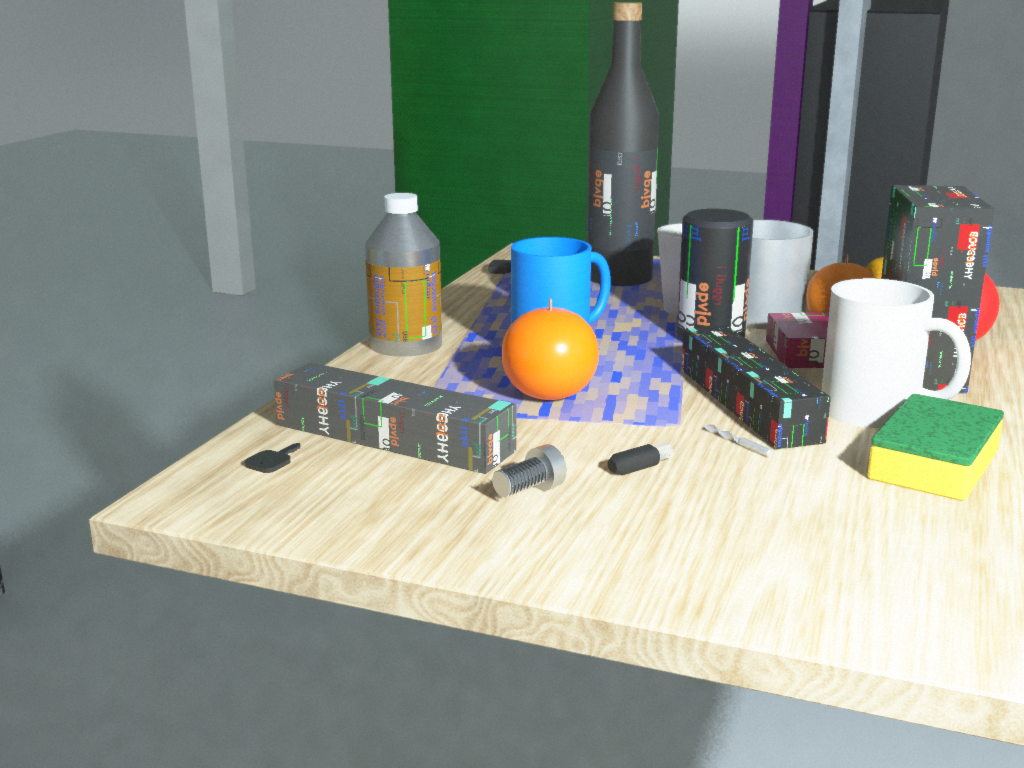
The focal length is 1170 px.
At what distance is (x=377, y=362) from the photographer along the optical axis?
108.1 centimetres

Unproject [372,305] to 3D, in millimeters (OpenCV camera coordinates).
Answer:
(-131, -73, 1092)

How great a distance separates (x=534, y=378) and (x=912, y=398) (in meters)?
0.296

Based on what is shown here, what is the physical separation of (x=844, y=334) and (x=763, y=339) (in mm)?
217

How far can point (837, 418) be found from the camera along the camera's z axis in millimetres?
948

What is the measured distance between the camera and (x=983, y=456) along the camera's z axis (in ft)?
2.745

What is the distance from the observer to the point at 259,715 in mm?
1673

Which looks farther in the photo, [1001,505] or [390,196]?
[390,196]

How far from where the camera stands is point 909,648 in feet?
2.112

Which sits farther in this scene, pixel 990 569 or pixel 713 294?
pixel 713 294

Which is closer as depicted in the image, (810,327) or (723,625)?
(723,625)

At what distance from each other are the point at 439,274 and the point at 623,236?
28.0 cm

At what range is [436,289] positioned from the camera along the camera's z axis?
1093mm

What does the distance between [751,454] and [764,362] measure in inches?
4.10

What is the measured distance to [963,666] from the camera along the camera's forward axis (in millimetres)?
628

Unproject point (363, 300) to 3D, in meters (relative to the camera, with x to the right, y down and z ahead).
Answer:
(-0.457, -0.257, 3.595)

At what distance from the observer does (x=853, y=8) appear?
2133 millimetres
